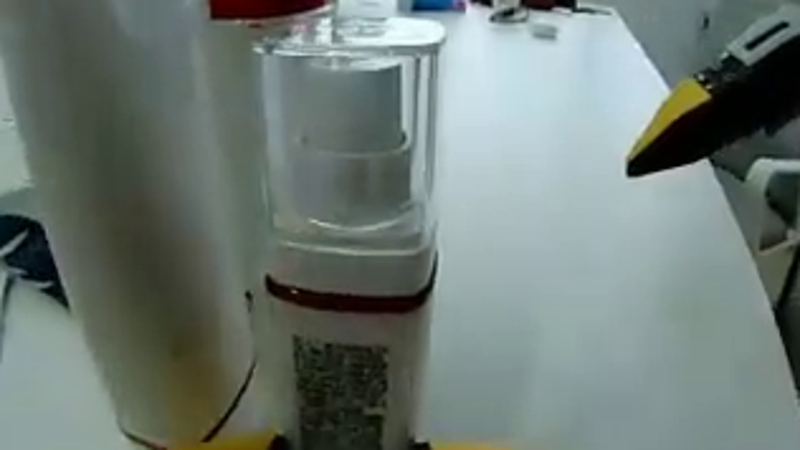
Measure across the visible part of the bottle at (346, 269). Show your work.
Real size ≈ 2.5 cm
Endpoints: (267, 269), (434, 269)
Size in pixels = 434 - 267 = 167 px
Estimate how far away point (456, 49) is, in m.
0.692
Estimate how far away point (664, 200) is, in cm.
29.0
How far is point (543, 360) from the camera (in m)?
0.180
